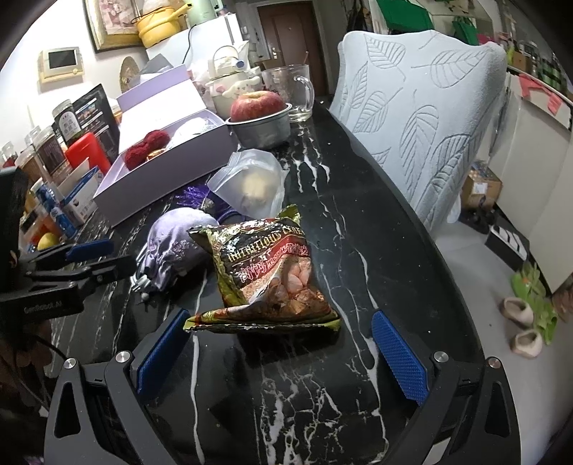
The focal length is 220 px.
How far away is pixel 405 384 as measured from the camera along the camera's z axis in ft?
0.213

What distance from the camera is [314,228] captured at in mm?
180

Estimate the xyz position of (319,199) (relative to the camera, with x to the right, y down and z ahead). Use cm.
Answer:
(3.5, -4.2, 20.3)

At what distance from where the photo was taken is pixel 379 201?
0.187 m

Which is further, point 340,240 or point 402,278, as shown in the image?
point 340,240

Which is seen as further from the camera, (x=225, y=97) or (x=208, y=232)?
(x=225, y=97)

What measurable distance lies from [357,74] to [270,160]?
0.429 metres

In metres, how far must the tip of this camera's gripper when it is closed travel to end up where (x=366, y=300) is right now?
0.053

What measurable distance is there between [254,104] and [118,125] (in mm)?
506

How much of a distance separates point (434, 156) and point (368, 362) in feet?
0.986

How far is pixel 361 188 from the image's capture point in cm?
20.4

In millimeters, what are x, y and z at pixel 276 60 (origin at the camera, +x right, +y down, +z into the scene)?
(-92, -3093, 2767)

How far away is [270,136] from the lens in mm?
270

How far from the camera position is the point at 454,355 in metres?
0.090

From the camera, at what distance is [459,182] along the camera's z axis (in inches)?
9.06

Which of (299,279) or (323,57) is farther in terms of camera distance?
(323,57)

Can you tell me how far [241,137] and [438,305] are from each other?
0.292 meters

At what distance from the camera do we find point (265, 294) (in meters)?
0.094

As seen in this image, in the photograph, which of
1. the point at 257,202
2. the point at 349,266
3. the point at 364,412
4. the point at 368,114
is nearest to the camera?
the point at 364,412

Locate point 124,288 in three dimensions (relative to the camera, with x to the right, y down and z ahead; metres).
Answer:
(-0.157, 0.045, 0.176)

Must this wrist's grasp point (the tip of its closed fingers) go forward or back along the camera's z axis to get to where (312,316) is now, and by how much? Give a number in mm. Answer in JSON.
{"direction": "back", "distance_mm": 26}

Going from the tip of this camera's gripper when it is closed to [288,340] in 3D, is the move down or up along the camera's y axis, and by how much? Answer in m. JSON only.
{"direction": "down", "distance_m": 0.021}

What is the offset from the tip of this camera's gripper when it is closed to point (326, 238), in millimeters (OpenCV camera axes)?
(34, -41, 41)

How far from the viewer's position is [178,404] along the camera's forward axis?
0.335 feet

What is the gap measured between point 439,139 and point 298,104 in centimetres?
24.4

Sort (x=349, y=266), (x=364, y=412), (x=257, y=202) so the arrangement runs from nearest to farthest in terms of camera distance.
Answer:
(x=364, y=412) → (x=349, y=266) → (x=257, y=202)

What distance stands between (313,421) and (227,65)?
56.9cm
